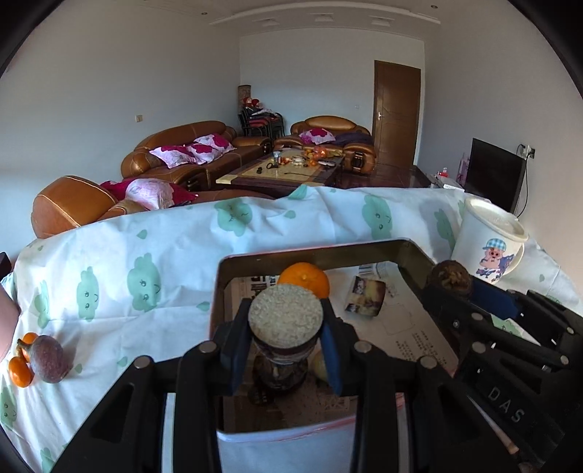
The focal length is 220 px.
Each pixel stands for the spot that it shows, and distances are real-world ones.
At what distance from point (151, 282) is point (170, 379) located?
17.2cm

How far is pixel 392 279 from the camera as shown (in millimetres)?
228

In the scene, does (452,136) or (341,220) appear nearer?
(341,220)

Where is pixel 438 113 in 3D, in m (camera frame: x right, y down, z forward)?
(2.437, -2.153, 2.419)

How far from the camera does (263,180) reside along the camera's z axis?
148.9 cm

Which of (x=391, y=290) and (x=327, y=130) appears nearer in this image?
(x=391, y=290)

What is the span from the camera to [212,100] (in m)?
3.02

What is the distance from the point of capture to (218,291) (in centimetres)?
16.9

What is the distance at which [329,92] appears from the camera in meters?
3.33

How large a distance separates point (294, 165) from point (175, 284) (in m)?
1.78

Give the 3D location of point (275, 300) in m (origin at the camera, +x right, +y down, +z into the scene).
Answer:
(-0.004, 0.024, 0.102)

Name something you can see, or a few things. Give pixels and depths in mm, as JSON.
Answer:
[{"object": "cut fruit", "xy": [285, 320], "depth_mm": 96}, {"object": "tin", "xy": [262, 260], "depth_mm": 205}]

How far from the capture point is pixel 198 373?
0.207ft

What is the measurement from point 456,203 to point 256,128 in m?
3.91

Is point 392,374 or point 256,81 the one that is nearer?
point 392,374

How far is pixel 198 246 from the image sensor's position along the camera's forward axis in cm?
22.1

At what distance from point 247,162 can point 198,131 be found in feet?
2.85

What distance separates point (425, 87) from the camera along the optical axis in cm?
268.0
